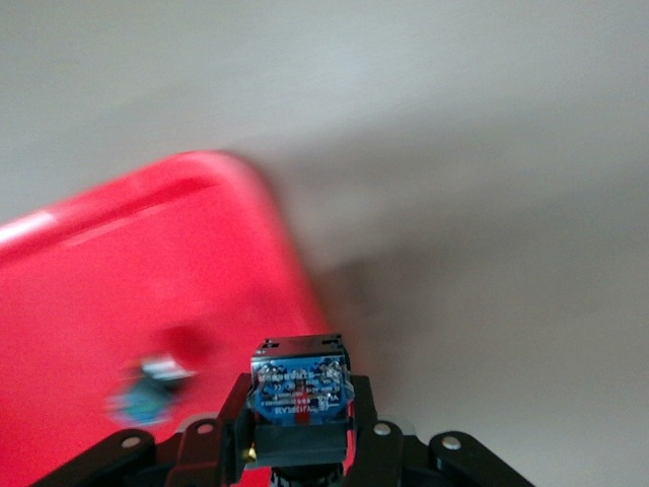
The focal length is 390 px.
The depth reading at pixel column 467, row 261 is 25.8 centimetres.
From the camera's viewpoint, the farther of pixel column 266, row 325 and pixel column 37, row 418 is pixel column 37, row 418.
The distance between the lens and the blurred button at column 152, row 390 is 27.3 centimetres.
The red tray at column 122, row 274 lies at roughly 27.3 centimetres from the camera.
